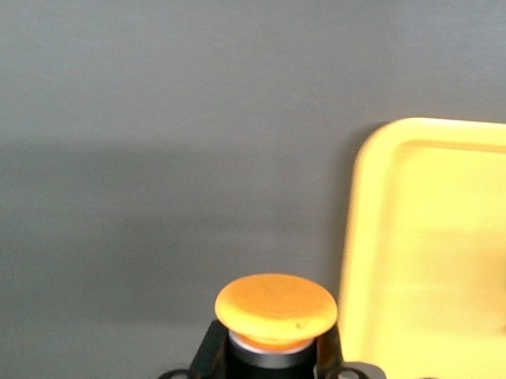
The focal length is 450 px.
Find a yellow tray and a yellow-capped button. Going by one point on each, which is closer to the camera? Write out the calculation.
Yellow tray: at (452, 196), depth ~ 32.4 cm
Yellow-capped button: at (275, 310), depth ~ 13.7 cm
Compare the depths: 13.7 < 32.4
Closer: yellow-capped button
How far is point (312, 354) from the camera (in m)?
0.142
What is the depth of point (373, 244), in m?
0.309
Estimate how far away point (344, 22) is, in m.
0.295
